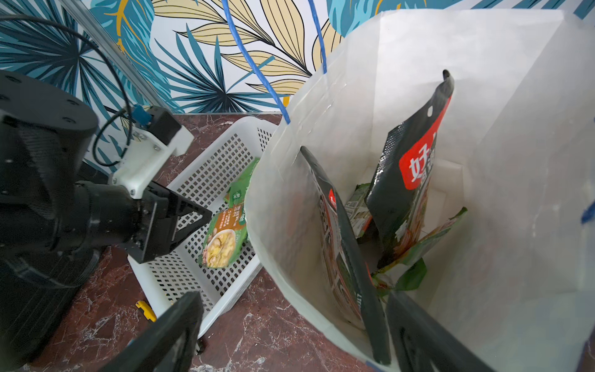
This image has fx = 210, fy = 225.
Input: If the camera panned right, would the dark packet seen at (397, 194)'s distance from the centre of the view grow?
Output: no
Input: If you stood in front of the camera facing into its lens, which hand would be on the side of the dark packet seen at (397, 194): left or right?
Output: left
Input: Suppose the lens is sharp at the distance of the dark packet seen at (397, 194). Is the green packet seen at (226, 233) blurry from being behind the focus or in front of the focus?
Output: behind the focus
